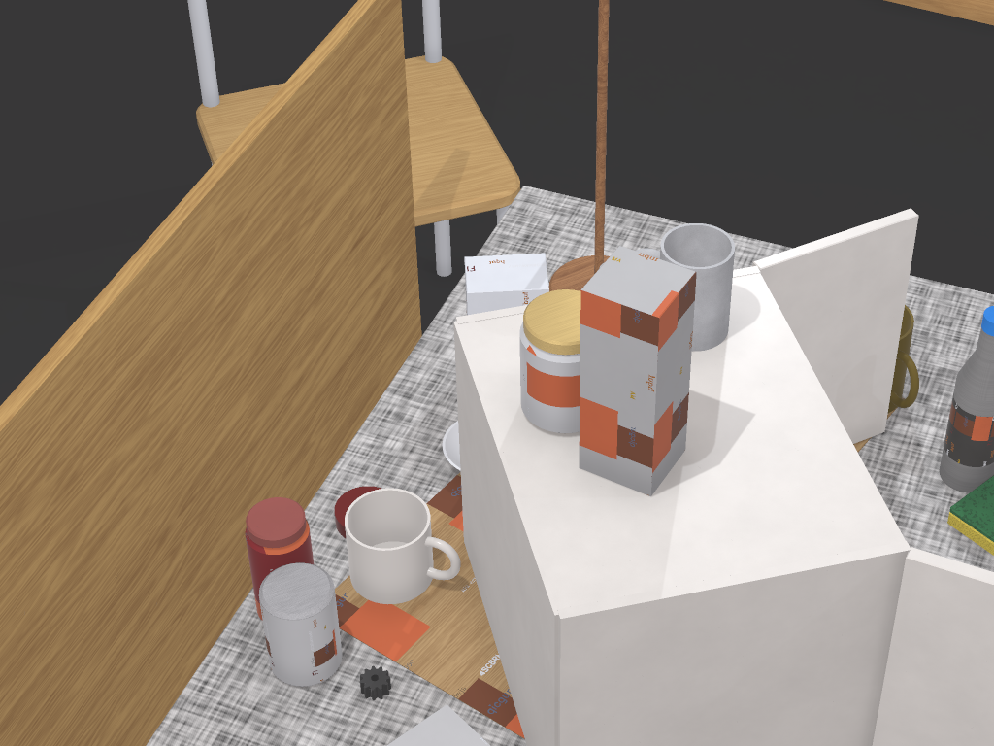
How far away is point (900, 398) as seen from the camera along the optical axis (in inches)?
86.14

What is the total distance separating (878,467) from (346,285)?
755 mm

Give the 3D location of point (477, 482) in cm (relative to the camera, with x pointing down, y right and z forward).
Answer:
(10.8, -2.0, 190.4)

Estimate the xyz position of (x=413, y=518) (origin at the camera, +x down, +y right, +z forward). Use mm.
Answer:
(154, -89, 2042)

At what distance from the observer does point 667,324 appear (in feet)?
5.166

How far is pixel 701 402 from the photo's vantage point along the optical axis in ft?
5.837

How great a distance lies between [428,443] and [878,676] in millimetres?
647

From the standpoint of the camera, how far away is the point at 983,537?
6.717 feet

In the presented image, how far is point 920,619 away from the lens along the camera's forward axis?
167.1cm

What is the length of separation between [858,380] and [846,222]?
1.574 meters

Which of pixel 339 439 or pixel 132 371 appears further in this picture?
pixel 339 439

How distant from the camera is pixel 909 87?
3.961 meters

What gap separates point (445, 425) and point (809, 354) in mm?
435

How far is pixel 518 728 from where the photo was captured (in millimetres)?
1894

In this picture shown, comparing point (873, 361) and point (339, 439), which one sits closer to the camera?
point (873, 361)

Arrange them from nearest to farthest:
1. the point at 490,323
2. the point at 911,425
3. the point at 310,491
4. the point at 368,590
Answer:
the point at 490,323, the point at 368,590, the point at 911,425, the point at 310,491

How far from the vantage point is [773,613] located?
5.413 ft
